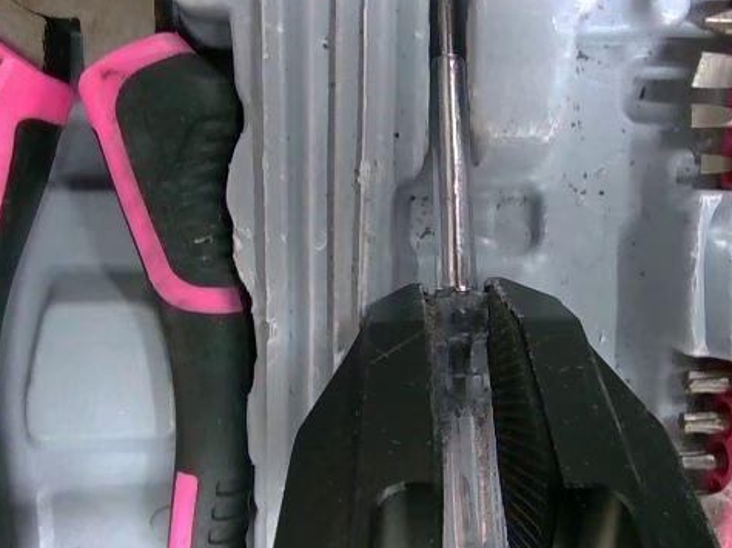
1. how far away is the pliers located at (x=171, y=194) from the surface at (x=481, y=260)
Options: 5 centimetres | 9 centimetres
5 centimetres
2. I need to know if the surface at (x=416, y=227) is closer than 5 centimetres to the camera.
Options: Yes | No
No
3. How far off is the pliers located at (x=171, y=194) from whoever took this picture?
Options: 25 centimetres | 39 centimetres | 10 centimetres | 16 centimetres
10 centimetres
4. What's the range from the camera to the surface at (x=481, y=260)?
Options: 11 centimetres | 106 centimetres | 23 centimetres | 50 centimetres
11 centimetres
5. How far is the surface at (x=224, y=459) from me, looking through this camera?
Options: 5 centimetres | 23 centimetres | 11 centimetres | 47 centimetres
11 centimetres
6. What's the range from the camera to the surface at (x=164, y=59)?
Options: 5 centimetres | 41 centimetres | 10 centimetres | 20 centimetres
10 centimetres
